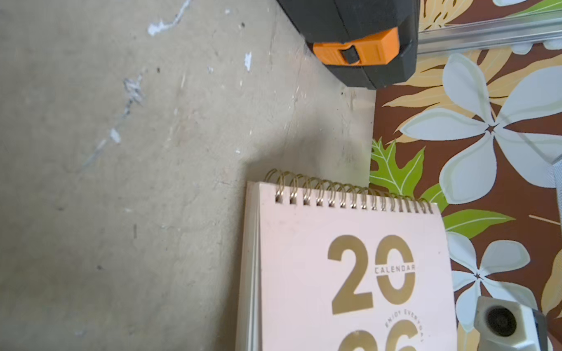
**Question:** quick check: point 316,211 or point 548,201 closer to cam?
**Answer:** Point 316,211

**Question:** Which one is farther, camera-wise: point 211,11 or point 312,113?
**Answer:** Point 312,113

**Question:** How much distance separates the camera from point 515,69?
**Answer:** 49.3 centimeters

**Question:** How far is point 112,256 from me, looking through this camera?
**Answer:** 7.7 centimeters

**Question:** dist point 525,299 to point 515,69?
**Answer:** 35.1 centimeters

